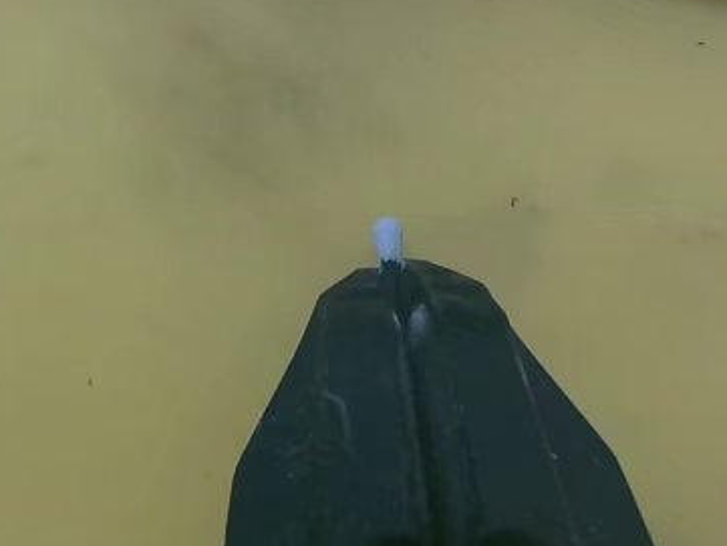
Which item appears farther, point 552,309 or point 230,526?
point 552,309

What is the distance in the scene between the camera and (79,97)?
12.9 centimetres

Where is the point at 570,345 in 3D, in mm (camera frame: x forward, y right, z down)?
(100, 26, 9)

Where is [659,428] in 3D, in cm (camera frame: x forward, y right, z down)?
(9.4, 3.4, 1.8)

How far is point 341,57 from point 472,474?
9.0 cm

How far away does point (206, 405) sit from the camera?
9.5 cm

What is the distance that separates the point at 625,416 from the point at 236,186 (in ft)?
0.202

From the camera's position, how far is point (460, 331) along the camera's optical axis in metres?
0.079

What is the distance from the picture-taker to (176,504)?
87 mm

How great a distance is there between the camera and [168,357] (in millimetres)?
99

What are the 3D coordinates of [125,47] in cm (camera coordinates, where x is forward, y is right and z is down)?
(13.7, -4.3, -4.0)

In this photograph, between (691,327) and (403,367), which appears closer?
(403,367)

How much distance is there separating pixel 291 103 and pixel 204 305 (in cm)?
4.1

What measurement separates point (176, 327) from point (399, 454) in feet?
0.148

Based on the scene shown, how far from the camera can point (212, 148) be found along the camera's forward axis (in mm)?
122

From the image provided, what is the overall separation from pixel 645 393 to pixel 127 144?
0.083 m

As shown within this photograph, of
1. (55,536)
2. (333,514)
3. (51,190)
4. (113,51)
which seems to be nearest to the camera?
(333,514)

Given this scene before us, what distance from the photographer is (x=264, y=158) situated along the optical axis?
121 millimetres

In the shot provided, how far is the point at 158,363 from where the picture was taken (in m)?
0.098

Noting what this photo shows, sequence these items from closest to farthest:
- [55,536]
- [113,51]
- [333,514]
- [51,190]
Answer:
1. [333,514]
2. [55,536]
3. [51,190]
4. [113,51]

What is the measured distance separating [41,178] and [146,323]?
33 millimetres

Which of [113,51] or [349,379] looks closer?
[349,379]

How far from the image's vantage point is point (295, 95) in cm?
13.0
